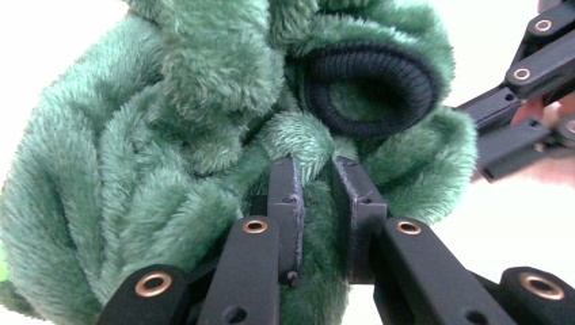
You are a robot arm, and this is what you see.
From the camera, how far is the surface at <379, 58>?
Roughly 0.091m from the viewpoint.

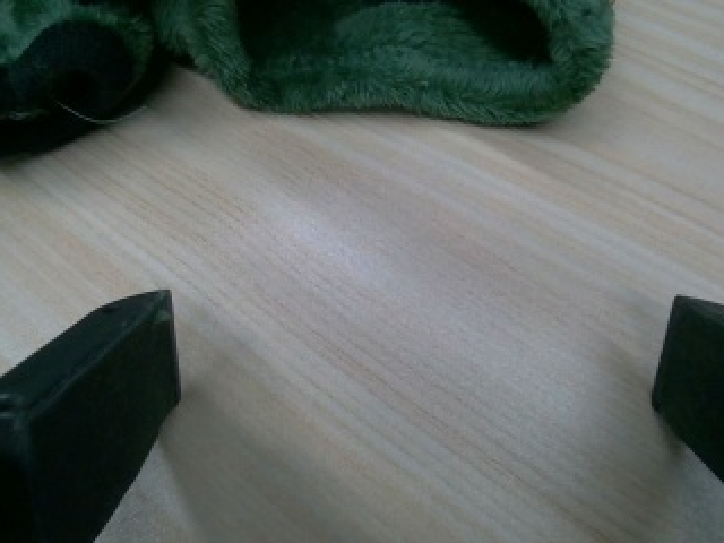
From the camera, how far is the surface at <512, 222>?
Roughly 0.117m from the viewpoint.

